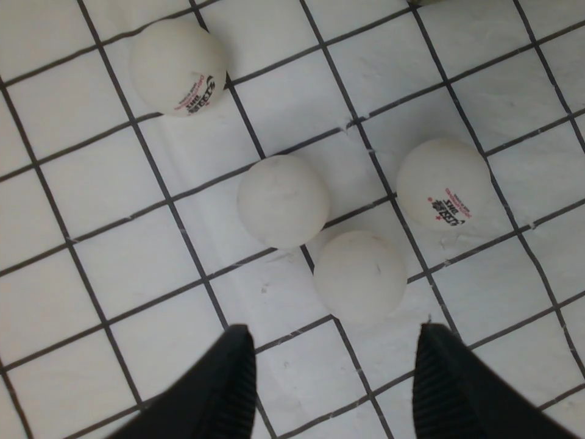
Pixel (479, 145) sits 0.258 m from the camera.
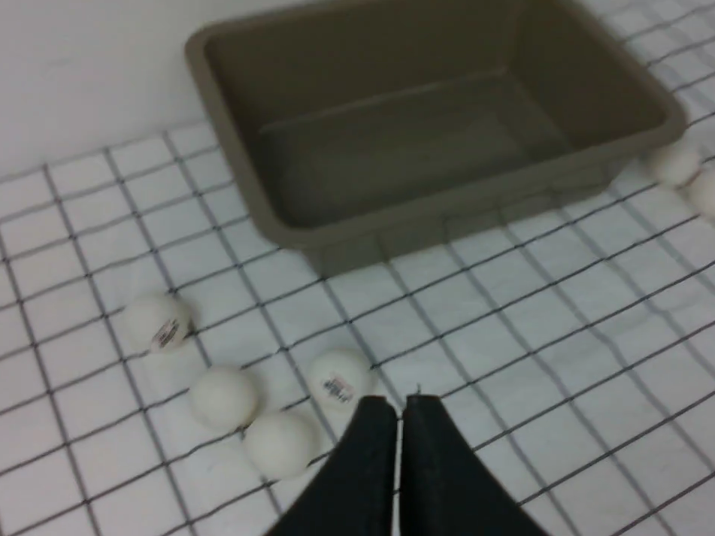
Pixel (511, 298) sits 0.502 m from the camera.
